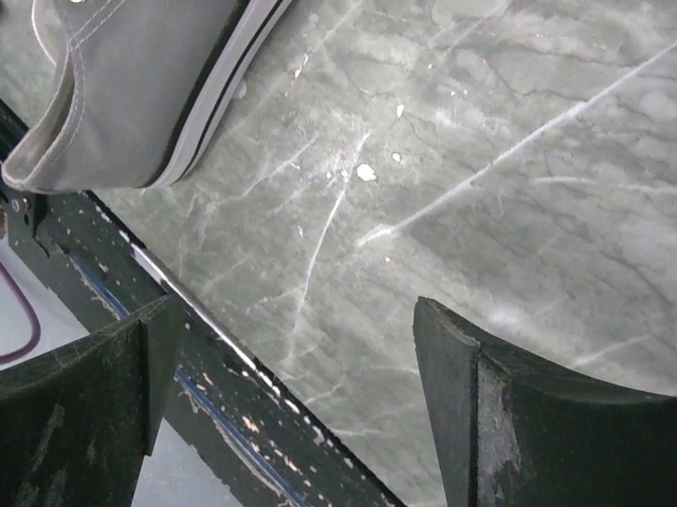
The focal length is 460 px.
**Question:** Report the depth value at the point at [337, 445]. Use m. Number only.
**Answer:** 0.252

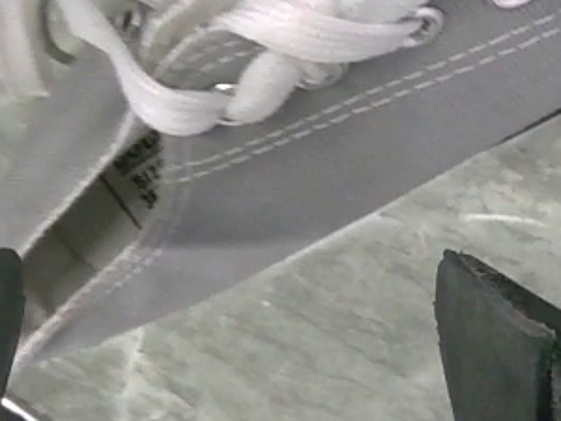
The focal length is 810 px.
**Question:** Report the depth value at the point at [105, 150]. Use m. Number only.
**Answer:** 0.154

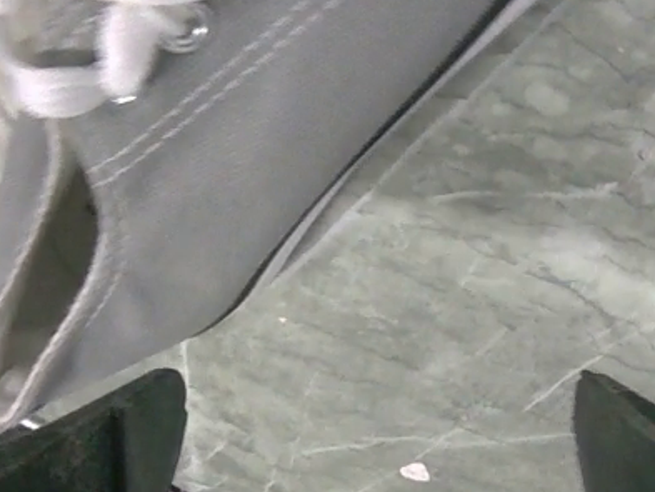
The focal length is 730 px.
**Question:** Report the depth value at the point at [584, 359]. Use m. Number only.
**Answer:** 0.191

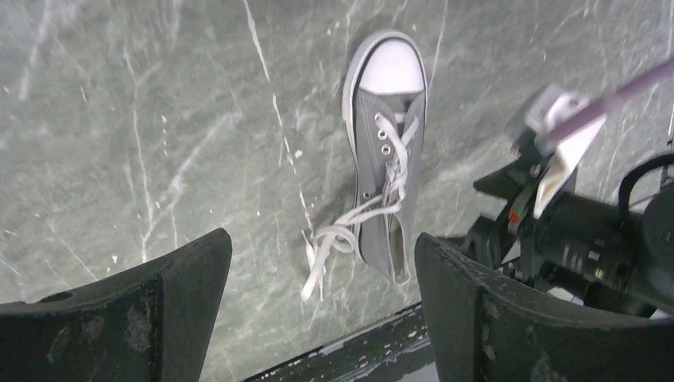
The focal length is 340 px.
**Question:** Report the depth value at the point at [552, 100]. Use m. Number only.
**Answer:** 0.213

